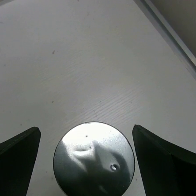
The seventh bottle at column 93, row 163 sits 3 cm from the gripper's fingertips.
